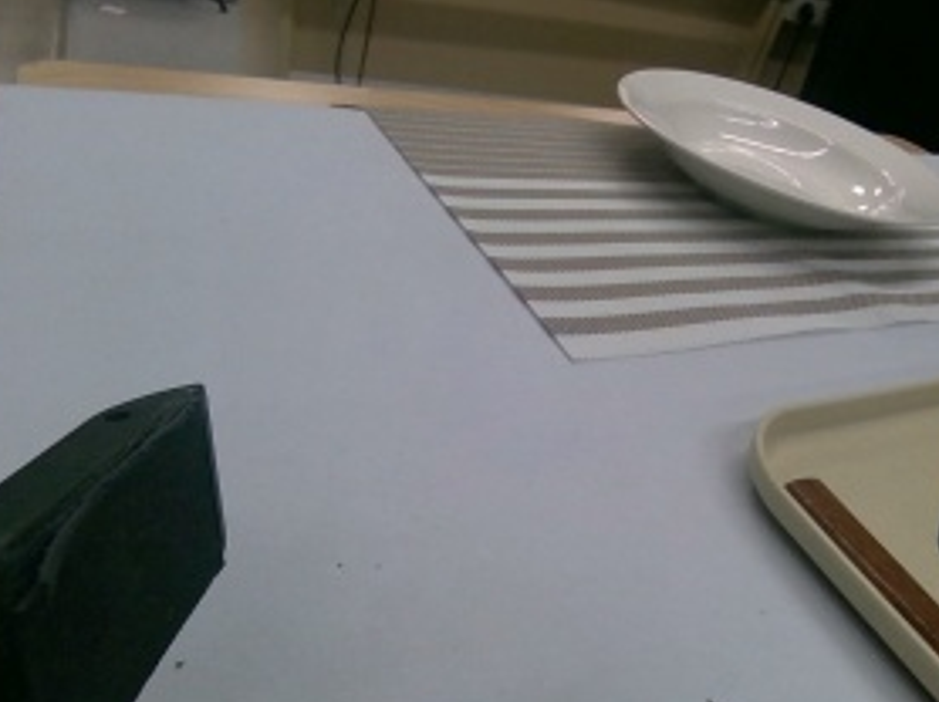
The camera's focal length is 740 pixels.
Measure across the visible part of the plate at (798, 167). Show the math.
Actual size ≈ 19.2 cm
Edge pixels: (618, 94), (938, 221)
Size in the image = sqrt((938 - 618)^2 + (221 - 94)^2) = 344 px
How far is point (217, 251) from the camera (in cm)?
27.1
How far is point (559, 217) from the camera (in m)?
0.361
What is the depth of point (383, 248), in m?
0.299
